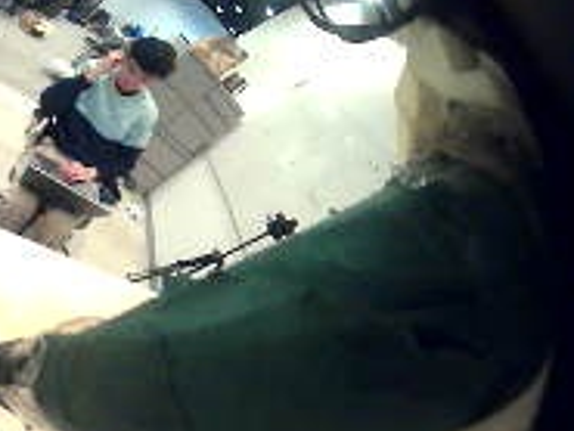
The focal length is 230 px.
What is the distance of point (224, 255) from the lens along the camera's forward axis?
3.700 ft

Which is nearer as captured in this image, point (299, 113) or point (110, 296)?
point (110, 296)

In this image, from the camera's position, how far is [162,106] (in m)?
1.817

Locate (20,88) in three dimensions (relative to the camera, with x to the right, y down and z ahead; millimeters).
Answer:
(-2262, -1626, 1222)

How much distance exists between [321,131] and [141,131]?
4.315 feet

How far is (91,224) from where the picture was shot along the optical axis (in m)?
1.305

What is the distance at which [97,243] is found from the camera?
50.04 inches

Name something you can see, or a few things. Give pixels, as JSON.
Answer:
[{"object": "green wrap", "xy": [314, 330]}]

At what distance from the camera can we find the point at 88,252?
1.135 meters

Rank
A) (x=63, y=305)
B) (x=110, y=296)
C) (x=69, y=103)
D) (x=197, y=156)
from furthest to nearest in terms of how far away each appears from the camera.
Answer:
1. (x=197, y=156)
2. (x=69, y=103)
3. (x=110, y=296)
4. (x=63, y=305)

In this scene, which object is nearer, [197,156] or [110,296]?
[110,296]

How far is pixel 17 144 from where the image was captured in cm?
93.3

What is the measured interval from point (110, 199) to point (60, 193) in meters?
1.440

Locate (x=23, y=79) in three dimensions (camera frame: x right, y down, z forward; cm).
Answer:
(-238.9, -186.5, 132.8)

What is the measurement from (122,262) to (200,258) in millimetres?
866

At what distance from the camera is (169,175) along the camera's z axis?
7.524 feet

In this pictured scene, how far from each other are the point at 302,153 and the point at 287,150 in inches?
5.26

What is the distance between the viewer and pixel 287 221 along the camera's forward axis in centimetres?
109.2
